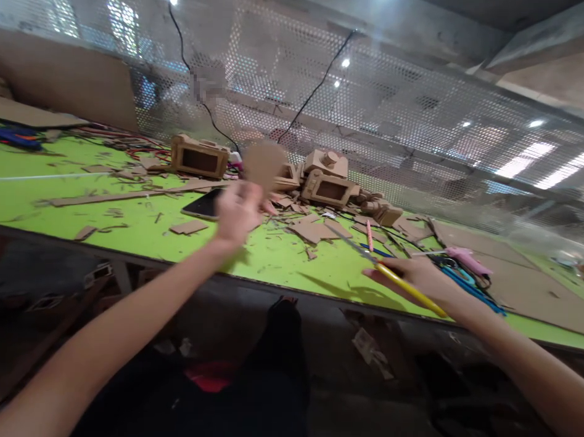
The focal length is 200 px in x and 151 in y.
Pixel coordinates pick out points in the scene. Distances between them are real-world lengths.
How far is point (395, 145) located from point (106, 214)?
0.84 metres

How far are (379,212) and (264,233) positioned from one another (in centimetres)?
42.0

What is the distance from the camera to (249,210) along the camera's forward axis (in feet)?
0.80

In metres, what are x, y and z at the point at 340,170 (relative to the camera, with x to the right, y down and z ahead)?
(0.159, -0.213, 0.666)

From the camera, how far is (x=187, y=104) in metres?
1.14

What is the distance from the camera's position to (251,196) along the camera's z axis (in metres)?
0.26

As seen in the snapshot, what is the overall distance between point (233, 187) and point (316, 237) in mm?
236

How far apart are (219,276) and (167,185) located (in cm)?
34.5

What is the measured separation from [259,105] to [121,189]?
0.53 meters

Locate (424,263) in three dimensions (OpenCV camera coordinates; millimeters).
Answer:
(167, 75, 251)

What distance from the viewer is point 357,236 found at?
51.5 cm

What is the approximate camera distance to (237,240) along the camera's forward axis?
0.23 m

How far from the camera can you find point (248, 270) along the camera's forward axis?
29.2 centimetres

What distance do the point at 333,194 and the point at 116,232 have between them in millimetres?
525

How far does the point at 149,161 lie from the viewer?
1.832ft

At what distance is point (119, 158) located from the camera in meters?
0.53

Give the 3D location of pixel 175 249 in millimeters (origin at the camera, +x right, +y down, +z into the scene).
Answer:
(-177, 63, 291)

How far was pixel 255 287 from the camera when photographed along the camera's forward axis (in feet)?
0.93
